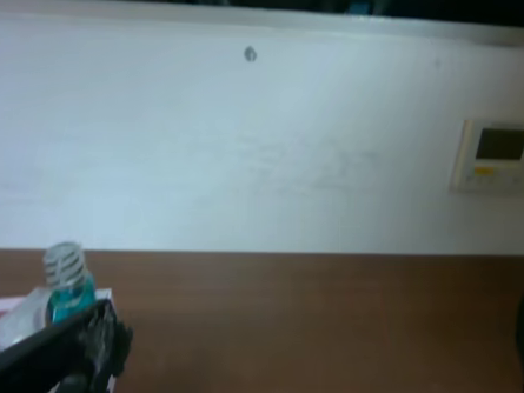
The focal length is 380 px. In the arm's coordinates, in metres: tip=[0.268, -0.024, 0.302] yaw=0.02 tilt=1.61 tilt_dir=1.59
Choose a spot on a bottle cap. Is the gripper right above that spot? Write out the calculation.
Bottle cap: pixel (62, 281)
Spot straight below the gripper: below the picture
Offset right in the picture ≈ -0.206 m
Offset up in the picture ≈ 0.204 m
Picture right, in the arm's axes = (cos(yaw), sin(yaw)) = (cos(0.02), sin(0.02)) = (1.000, 0.020)
Picture up, in the arm's axes = (-sin(yaw), cos(yaw)) = (-0.020, 1.000)
Move = offset right * picture right + offset up * picture up = -0.206 * (1.000, 0.020) + 0.204 * (-0.020, 1.000) = (-0.210, 0.200) m
Goal = tip + move = (0.268, -0.024) + (-0.210, 0.200) = (0.058, 0.176) m
Distance to move = sqrt((-0.210)^2 + 0.200^2) = 0.290 m
Lined up (within 0.02 m)? 0.290 >= 0.02, so no
